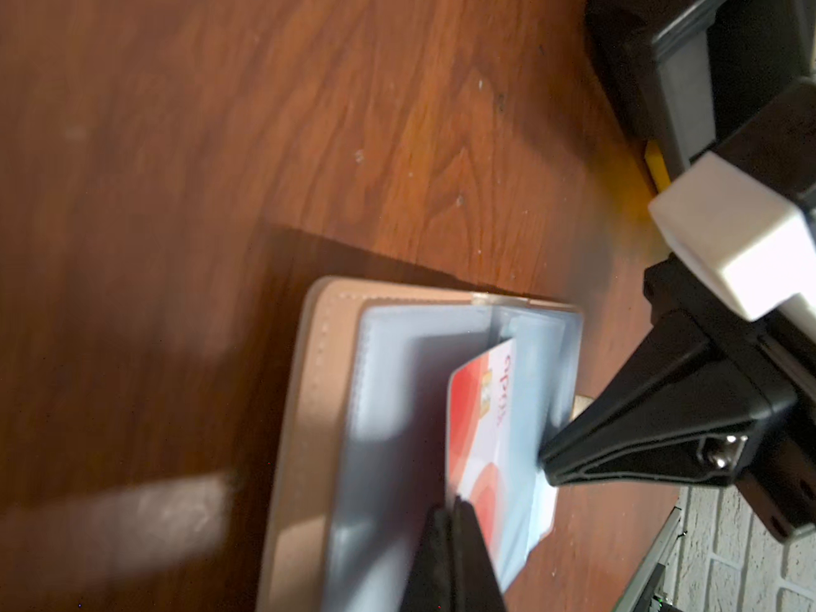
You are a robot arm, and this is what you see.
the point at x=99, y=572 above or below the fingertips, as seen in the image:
Below
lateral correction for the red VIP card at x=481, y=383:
Right by 0.8 centimetres
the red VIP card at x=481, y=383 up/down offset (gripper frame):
Up by 0.4 centimetres
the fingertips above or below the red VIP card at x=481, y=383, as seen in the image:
Below
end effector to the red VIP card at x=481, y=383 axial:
3.7 centimetres
